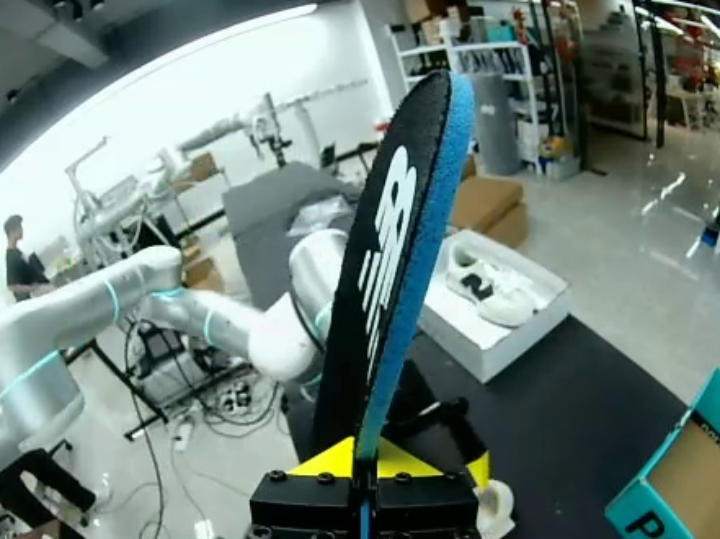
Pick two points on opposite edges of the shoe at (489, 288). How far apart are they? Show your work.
Physical size ≈ 12.3 cm
Edges: (478, 312), (500, 266)
Size in the image = √((500 - 478)² + (312 - 266)²) = 51 px
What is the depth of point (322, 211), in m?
1.504
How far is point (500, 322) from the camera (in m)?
0.766
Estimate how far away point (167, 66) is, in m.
2.990
